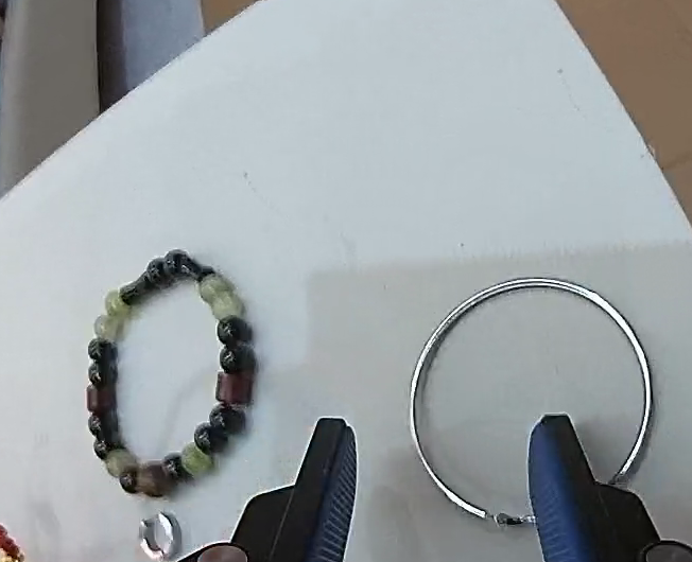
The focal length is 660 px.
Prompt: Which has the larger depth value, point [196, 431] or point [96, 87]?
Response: Point [96, 87]

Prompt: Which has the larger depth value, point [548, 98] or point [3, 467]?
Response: Point [3, 467]

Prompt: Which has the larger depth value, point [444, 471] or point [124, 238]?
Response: Point [124, 238]

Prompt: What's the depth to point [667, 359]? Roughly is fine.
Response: 116 mm

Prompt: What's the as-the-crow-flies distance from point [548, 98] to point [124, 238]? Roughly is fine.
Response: 135 mm

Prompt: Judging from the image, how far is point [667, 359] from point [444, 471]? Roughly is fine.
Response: 52 mm

